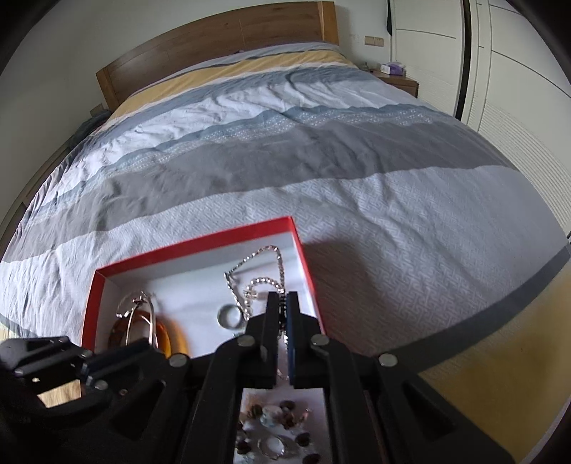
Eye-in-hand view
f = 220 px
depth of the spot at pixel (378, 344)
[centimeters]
12.8 cm
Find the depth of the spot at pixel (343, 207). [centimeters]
20.9 cm
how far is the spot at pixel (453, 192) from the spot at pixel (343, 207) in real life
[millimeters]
146 mm
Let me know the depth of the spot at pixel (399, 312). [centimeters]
13.8 cm
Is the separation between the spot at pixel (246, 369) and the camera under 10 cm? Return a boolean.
True
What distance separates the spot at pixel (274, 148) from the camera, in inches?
11.6 in
